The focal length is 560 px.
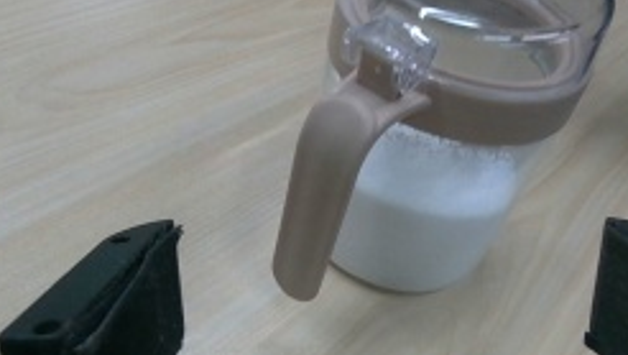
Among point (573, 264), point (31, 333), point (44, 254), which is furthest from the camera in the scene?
point (573, 264)

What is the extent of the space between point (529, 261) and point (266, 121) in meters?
0.14

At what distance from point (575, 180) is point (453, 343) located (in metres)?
0.13

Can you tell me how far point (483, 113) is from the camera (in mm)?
143

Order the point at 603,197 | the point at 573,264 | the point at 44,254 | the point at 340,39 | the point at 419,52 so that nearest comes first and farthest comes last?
the point at 419,52
the point at 340,39
the point at 44,254
the point at 573,264
the point at 603,197

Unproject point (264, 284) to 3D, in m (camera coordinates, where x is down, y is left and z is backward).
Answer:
(0.039, 0.018, -0.202)

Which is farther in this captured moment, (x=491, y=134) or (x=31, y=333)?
(x=491, y=134)

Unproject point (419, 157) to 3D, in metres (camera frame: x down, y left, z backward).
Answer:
(-0.006, -0.031, -0.160)

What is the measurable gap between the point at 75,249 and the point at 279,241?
84mm

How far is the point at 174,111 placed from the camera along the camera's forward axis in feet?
0.86

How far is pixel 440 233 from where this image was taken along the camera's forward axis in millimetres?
185

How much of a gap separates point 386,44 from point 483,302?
12.1 centimetres

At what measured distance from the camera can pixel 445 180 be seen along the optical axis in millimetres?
166

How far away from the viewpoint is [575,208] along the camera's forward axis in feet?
0.84

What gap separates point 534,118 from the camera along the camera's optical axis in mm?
147

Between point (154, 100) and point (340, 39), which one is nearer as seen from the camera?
point (340, 39)

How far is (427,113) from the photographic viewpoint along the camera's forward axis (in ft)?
0.48

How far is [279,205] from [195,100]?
2.97 inches

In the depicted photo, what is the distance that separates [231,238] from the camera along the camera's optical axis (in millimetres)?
215

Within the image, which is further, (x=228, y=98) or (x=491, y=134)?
(x=228, y=98)

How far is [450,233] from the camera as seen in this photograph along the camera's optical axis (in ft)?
0.61

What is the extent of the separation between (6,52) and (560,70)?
0.25 metres

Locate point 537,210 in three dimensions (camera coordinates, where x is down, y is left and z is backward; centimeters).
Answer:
(1.5, -10.4, -25.1)
